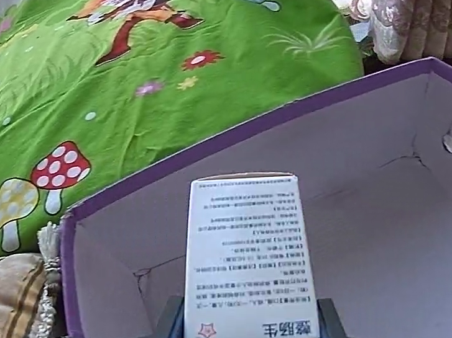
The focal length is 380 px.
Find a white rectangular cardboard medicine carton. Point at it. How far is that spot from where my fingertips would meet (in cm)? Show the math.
Where the fingertips would meet: pixel (255, 312), depth ≈ 12.9 cm
White rectangular cardboard medicine carton: pixel (243, 257), depth ≈ 11.8 cm
Ahead = object depth − fingertip depth = 11.8 − 12.9 = -1.1 cm
Right of the fingertips ≈ -0.4 cm
Down from the fingertips ≈ -2.1 cm
Straight-line distance = √(ahead² + right² + down²) = √((-1.1)² + (-0.4)² + (-2.1)²) = 2.4 cm
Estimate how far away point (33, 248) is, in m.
0.249
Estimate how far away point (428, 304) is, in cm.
27.0
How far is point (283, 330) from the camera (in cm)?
10.3
